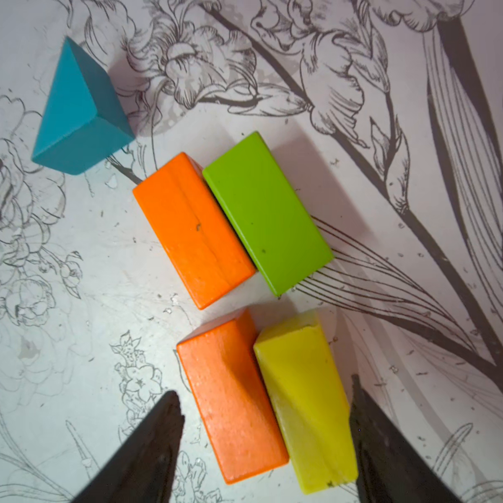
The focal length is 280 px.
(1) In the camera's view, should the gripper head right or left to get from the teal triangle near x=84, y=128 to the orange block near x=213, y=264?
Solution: Right
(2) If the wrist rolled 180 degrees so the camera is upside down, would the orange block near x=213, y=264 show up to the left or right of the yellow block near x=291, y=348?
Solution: Right
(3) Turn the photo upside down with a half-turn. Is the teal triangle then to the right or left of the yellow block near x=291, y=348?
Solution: Right
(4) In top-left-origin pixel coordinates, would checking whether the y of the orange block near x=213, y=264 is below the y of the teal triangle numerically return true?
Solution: No
